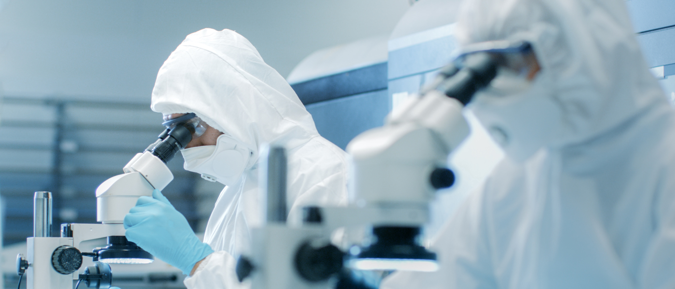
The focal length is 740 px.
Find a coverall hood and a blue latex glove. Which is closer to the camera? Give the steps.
Coverall hood: pixel (231, 91), depth ≈ 146.1 cm
Blue latex glove: pixel (165, 232), depth ≈ 130.9 cm
Depths: 130.9 < 146.1
Closer to the camera: blue latex glove
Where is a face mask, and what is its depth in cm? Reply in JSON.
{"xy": [519, 116], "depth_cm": 78.1}
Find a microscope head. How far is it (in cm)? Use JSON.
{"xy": [140, 186], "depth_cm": 132.7}
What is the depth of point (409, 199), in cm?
69.1
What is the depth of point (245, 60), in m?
1.522
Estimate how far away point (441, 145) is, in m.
0.709
